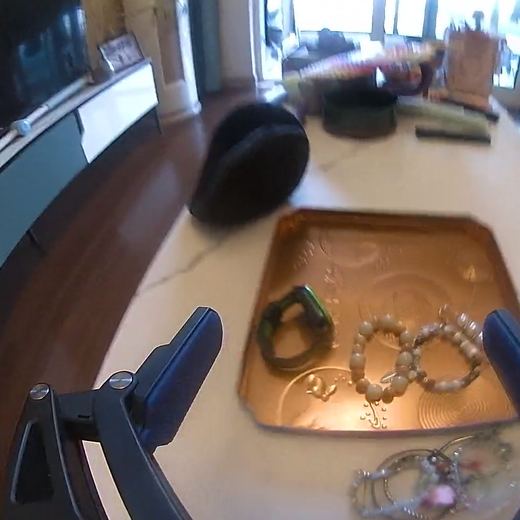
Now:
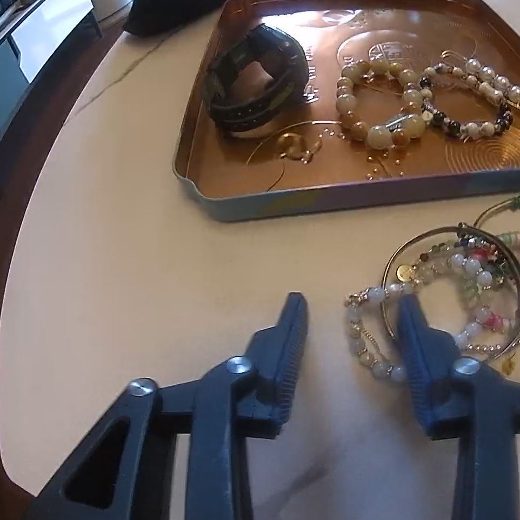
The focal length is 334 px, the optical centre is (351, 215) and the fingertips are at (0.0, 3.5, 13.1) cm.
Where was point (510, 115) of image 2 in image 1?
[478, 370]
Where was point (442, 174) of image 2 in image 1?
[411, 428]
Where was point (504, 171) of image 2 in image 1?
[456, 426]
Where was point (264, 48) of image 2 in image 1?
[305, 308]
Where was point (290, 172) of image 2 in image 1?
[312, 405]
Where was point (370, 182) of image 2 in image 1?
[362, 430]
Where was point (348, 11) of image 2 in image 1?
[377, 243]
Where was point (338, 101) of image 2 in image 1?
[352, 358]
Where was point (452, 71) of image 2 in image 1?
[442, 331]
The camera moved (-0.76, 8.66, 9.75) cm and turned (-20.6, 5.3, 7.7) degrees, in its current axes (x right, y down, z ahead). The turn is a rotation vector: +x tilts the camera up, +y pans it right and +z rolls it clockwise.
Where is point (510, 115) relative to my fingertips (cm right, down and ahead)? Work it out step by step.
Match in image 1: (478, 370)
Lens distortion: too large to triangulate
Depth by eye: about 19.2 cm
Right of the camera: about 10.3 cm
Down from the camera: about -6.5 cm
From the fingertips = (right, down, depth) - fingertips = (10.3, -6.5, 19.2) - (0.0, 3.5, 13.1) = (10.3, -10.0, 6.1) cm
Between the fingers? no
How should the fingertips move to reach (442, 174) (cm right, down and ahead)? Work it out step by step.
Match in image 1: (411, 428)
Lens distortion: too large to triangulate
Depth by eye: about 15.0 cm
Right of the camera = (x - centre x) * depth / focal length = (442 - 351) * 15.0 / 334 = 4.1 cm
Down from the camera = (y - centre y) * depth / focal length = (174 - 215) * 15.0 / 334 = -1.8 cm
From the fingertips = (right, down, depth) - fingertips = (4.1, -1.8, 15.0) - (0.0, 3.5, 13.1) = (4.1, -5.3, 1.9) cm
Between the fingers? no
